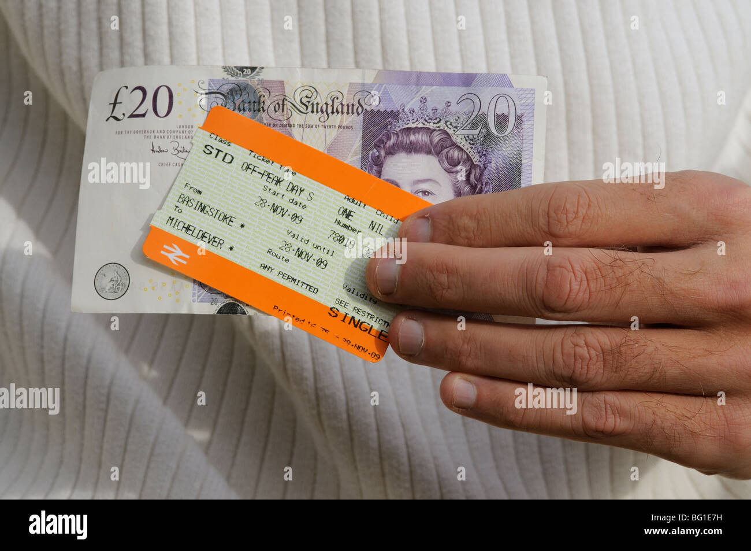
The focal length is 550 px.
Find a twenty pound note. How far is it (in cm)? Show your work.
Pixel: (308, 111)
Edge pixels: (79, 202), (541, 96)
Span in pixels = sqrt((541 - 79)^2 + (202 - 96)^2) = 474 px
Actual span: about 15.7 cm
Depth = focal length * actual span / span in pixels = 550 * 15.7 / 474 = 18.2 cm
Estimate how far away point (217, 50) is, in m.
0.203
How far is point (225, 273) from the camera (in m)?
0.174
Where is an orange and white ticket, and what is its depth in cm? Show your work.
Pixel: (283, 230)
Edge pixels: (182, 167), (400, 307)
Span in pixels = sqrt((400 - 182)^2 + (307 - 167)^2) = 259 px
Actual span: about 8.2 cm
Depth = focal length * actual span / span in pixels = 550 * 8.2 / 259 = 17.4 cm
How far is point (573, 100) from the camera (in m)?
0.208
